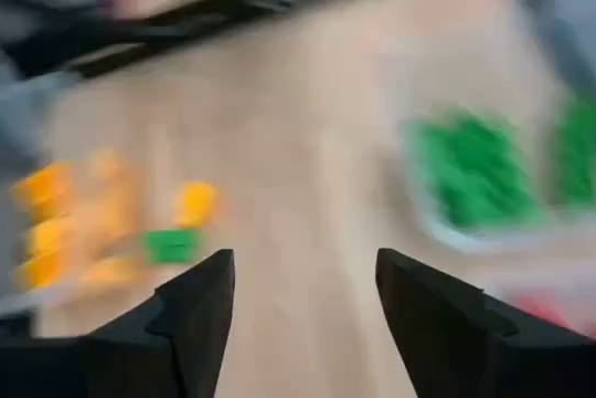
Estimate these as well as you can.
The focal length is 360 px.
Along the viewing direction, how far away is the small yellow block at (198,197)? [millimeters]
466 mm
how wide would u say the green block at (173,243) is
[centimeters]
4.0 cm
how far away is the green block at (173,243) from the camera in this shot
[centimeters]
44.9 cm
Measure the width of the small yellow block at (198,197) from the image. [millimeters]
50 mm
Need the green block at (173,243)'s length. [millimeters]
67 mm
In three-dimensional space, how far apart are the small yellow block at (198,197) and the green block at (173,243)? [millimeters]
66 mm
